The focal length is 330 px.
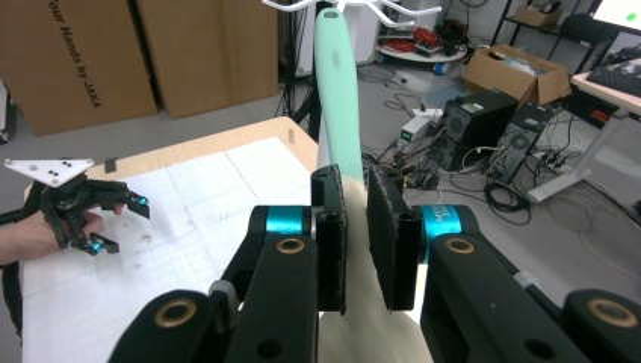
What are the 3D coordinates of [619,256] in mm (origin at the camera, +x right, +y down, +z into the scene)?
(1306, 330, 1427)

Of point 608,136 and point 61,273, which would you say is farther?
point 608,136

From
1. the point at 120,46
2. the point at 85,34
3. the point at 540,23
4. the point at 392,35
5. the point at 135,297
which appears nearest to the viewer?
the point at 135,297

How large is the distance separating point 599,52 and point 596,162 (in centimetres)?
86.3

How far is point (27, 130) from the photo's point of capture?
182.2 centimetres

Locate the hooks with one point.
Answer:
(386, 21)

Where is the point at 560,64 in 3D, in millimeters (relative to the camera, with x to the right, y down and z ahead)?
(1826, -888, 2480)

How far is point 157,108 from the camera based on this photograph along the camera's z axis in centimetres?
207.5

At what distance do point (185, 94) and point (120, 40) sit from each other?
0.408 m

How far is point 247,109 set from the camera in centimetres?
217.0

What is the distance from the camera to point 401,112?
7.377 feet

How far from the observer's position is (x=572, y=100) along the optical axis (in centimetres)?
239.0

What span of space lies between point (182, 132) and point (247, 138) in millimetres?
1280

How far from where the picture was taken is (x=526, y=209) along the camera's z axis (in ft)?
5.301

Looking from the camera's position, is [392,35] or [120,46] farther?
[392,35]

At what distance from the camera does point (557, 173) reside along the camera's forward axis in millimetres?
1813

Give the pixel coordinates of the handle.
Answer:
(337, 91)

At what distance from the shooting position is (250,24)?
190.1cm

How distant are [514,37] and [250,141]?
279.9 cm
